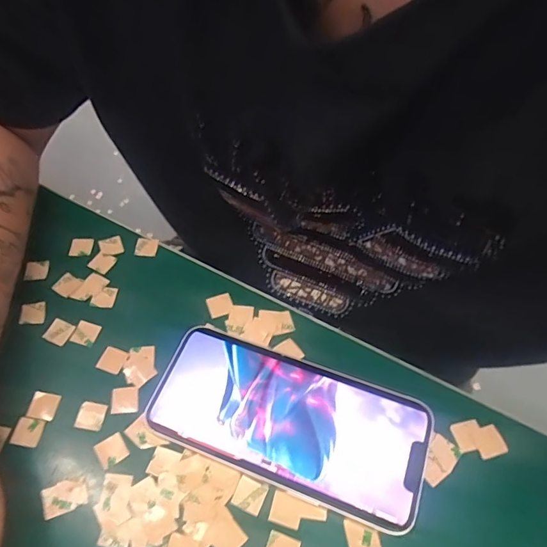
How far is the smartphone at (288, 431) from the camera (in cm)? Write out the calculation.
Edges: (167, 365), (424, 477)
Physical size across the view ≈ 15.3 cm
Apparent size = √((424 − 167)² + (477 − 365)²) = 280 px
Focal length ≈ 430 px
Distance from the camera = focal length × physical size ÷ apparent size = 430 × 15.3 ÷ 280 = 23.5 cm
